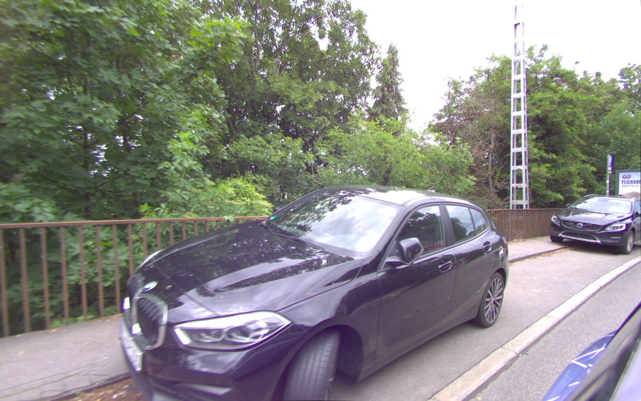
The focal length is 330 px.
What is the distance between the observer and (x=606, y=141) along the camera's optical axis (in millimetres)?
23156

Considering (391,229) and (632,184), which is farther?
(632,184)

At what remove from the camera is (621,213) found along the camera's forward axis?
912 cm

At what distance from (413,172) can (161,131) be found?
30.1 feet

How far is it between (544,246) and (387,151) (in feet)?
16.0

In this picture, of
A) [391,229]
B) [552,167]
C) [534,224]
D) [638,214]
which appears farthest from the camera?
[552,167]

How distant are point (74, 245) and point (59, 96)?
1.80 meters

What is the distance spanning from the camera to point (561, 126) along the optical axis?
16.5 metres

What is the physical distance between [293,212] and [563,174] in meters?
18.8

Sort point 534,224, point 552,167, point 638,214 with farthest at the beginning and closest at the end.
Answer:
point 552,167 → point 534,224 → point 638,214

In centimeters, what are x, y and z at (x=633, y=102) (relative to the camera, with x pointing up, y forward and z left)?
(570, 2080, -1993)

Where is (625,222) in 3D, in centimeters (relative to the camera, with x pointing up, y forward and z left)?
(-66, 886, -827)

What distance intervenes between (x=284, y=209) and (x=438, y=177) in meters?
9.64

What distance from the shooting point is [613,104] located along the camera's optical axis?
65.3ft

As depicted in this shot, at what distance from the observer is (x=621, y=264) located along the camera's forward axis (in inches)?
283

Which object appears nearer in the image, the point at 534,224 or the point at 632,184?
the point at 534,224

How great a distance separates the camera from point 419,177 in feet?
40.4

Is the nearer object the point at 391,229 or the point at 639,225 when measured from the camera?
the point at 391,229

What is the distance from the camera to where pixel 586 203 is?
36.4 ft

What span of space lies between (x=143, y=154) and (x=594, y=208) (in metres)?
11.7

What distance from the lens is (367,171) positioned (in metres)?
10.2

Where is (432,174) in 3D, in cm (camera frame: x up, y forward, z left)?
(77, 1200, -421)

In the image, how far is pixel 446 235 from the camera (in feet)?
13.0
